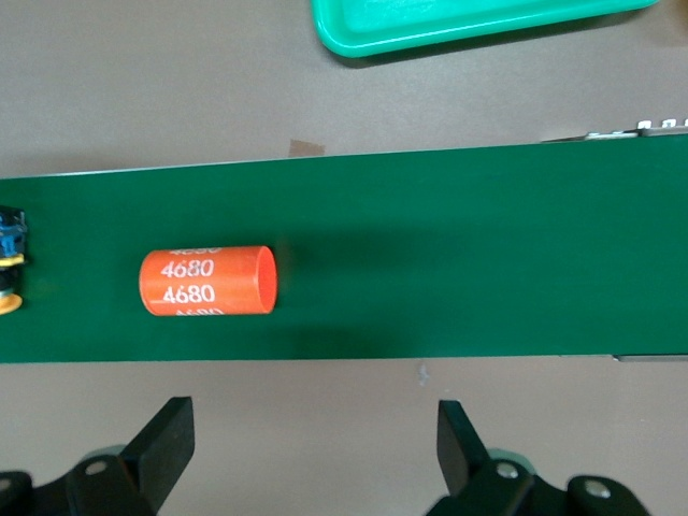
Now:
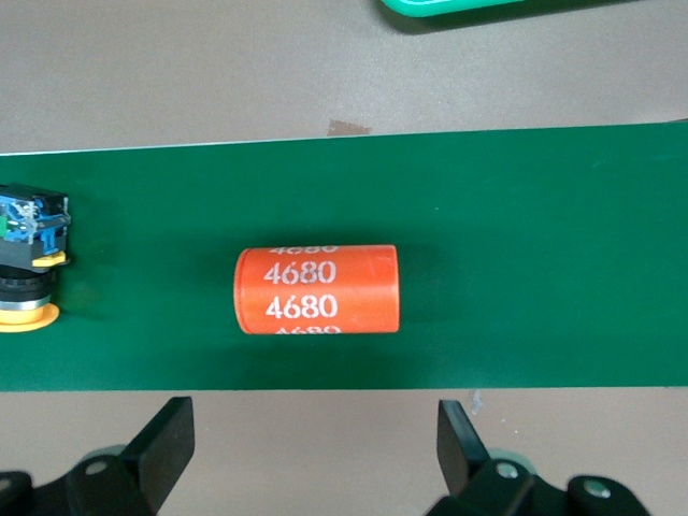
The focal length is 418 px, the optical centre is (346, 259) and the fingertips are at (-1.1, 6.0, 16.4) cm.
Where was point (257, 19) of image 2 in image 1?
[228, 59]
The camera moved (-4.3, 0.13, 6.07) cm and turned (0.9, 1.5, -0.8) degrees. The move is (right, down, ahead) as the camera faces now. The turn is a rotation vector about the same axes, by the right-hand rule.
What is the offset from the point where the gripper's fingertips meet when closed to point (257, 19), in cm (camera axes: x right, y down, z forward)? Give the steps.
Match in image 1: (228, 59)
Lens distortion: small
Without the rotation = (228, 59) rotated by (-0.9, -1.5, 0.8) degrees = (220, 64)
Parallax in y = 64 - 19 = 45 px
Pixels from centre = 64 - 259 = -195 px
Depth = (focal length × move down - pixels from centre × move ahead) / parallax = (418 × 0.13 - (-195) × 6.07) / 45 = (54.34 - (-1183.65)) / 45 = 1237.99 / 45 = 27.5 cm
Right of the camera ≈ -5.9 cm
Down from the camera ≈ -16.0 cm
From the fingertips = (right, down, depth) - fingertips = (-5.9, -16.0, 27.5) - (-1.1, 6.0, 16.4) = (-4.8, -22.0, 11.1) cm
Between the fingers? no
